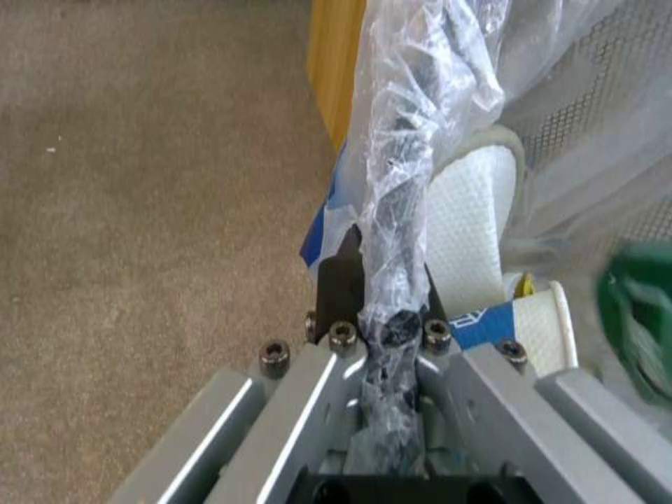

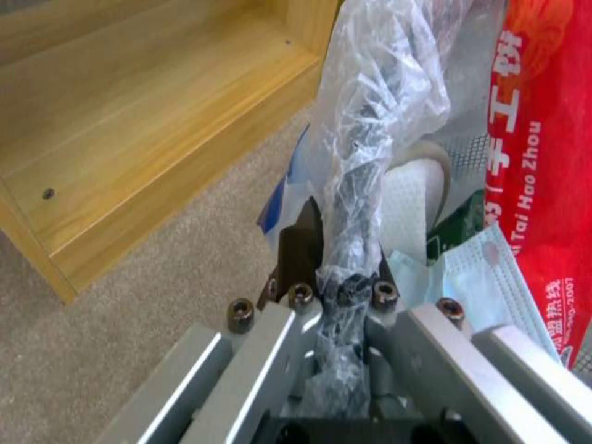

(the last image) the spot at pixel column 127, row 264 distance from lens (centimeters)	48
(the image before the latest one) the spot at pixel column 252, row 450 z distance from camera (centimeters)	7
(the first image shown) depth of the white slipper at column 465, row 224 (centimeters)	22
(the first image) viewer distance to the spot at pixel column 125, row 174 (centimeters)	55
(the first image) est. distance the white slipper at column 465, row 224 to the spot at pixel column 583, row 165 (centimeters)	8
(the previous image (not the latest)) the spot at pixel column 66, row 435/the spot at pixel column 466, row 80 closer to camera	spot at pixel column 466, row 80
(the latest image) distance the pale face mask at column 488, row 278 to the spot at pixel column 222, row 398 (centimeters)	15
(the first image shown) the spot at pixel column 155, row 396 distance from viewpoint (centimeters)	42
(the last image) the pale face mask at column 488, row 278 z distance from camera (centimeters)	16
